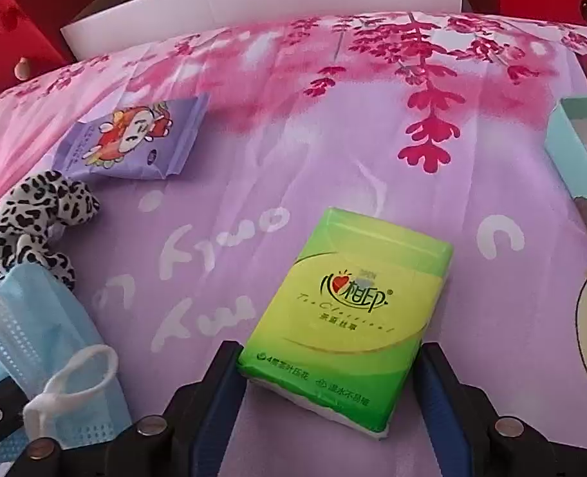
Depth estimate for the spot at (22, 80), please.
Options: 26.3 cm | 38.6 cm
38.6 cm
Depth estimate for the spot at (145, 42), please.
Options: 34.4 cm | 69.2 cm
34.4 cm
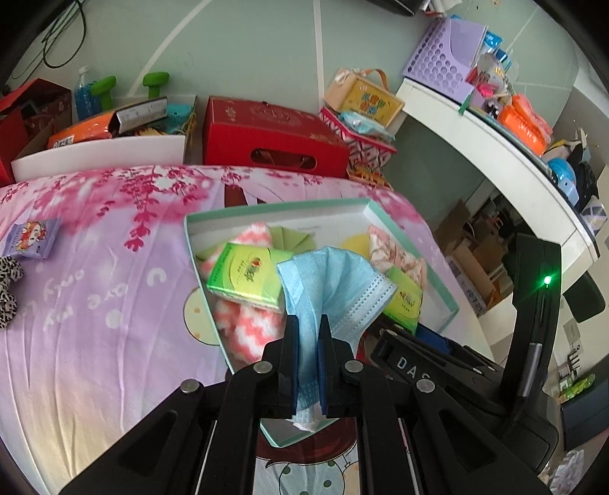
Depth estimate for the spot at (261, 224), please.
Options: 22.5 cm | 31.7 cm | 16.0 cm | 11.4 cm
22.5 cm
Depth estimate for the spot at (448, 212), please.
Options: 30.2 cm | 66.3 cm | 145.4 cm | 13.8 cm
145.4 cm
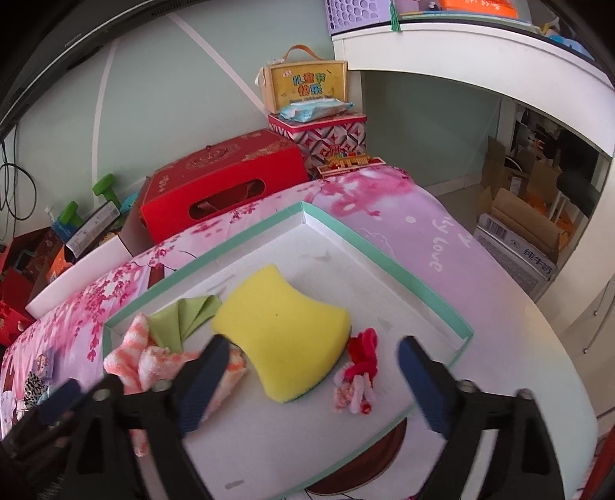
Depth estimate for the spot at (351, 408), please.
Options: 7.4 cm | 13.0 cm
13.0 cm
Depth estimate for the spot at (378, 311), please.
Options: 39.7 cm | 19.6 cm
19.6 cm
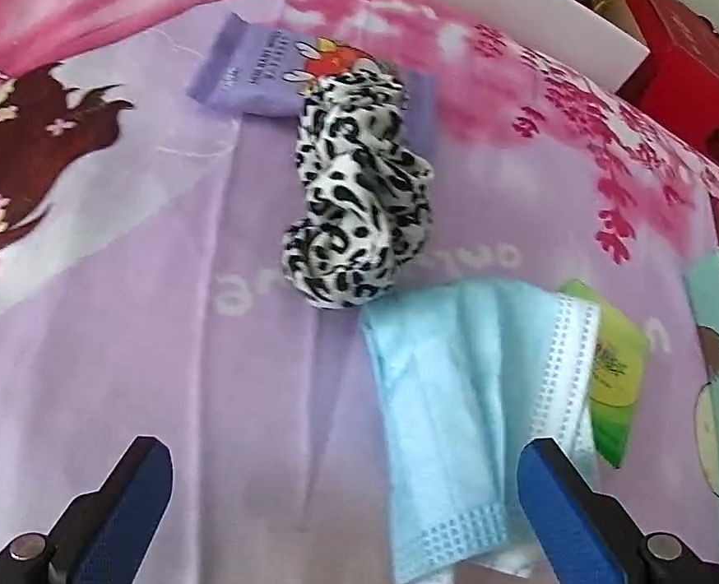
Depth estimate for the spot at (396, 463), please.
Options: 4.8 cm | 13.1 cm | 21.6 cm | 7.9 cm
13.1 cm
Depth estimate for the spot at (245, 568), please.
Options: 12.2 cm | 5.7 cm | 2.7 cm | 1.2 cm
12.2 cm
